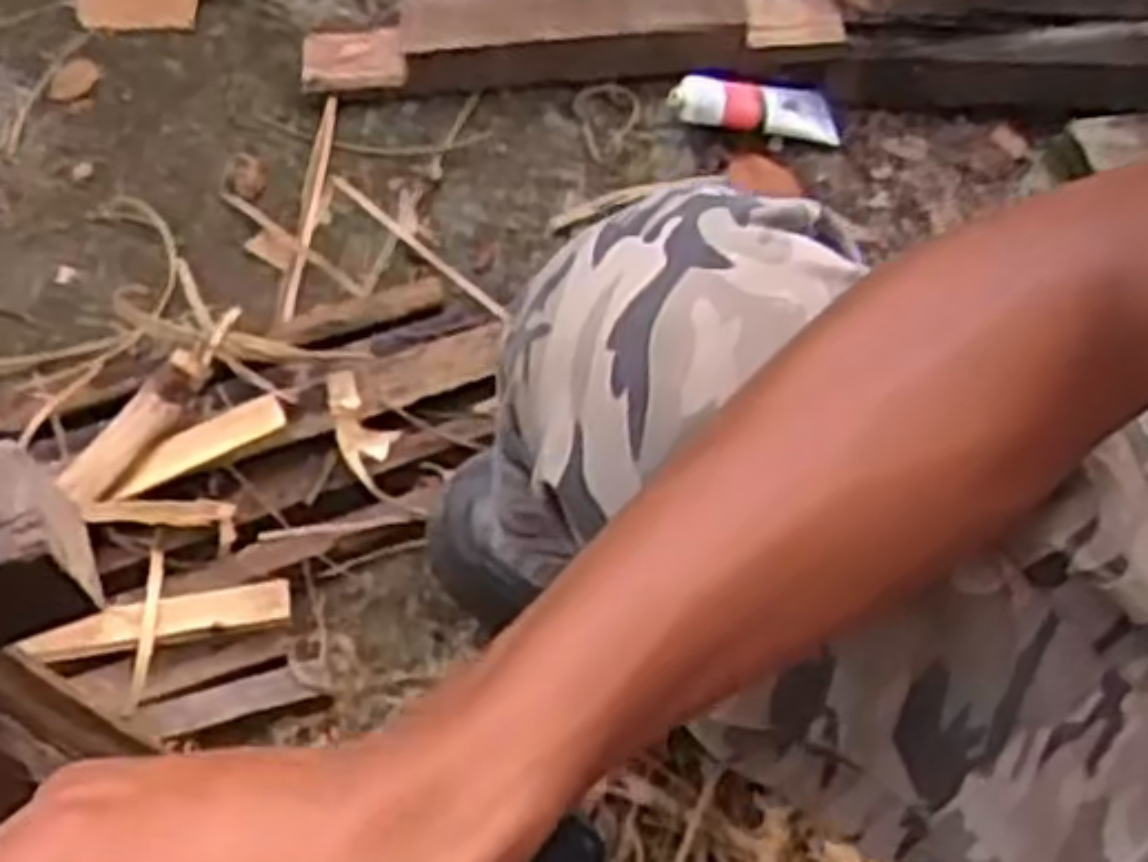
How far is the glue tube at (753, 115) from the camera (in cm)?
110.2
